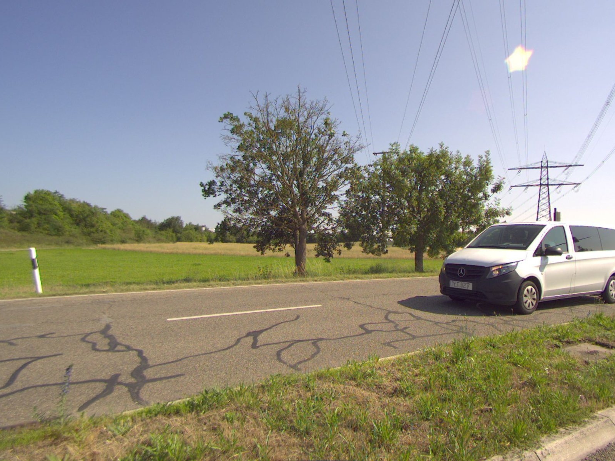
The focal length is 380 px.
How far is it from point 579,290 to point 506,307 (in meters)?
2.23

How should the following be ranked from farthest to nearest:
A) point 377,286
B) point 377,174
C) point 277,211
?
1. point 377,174
2. point 277,211
3. point 377,286

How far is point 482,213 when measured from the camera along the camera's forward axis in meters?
17.4

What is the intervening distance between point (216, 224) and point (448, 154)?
34.6 ft

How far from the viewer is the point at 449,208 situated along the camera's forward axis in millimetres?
16122

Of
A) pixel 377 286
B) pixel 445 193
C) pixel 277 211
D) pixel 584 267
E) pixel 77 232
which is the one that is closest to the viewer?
pixel 584 267

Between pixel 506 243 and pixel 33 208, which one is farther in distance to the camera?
pixel 33 208

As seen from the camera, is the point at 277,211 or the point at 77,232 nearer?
the point at 277,211

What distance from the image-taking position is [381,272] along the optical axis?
13.3 m

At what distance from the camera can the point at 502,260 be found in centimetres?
746

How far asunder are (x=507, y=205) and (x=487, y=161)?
2.33 metres

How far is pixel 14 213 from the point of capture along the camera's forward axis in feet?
212

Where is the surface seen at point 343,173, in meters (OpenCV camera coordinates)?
(1.59, -2.45, 16.71)

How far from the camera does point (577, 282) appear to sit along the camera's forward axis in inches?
317

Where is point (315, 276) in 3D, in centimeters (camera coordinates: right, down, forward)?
(27, 139, 1194)

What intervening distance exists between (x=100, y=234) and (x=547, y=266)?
252 feet

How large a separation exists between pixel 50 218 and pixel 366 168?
229 ft

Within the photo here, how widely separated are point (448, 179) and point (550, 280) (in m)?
9.08

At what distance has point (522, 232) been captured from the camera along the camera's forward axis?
9217mm

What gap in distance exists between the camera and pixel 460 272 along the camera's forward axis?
830 centimetres

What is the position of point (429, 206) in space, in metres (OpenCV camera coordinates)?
(5.22, -0.99, 15.88)

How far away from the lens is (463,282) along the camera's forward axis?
8213mm

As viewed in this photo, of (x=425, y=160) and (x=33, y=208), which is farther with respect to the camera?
(x=33, y=208)
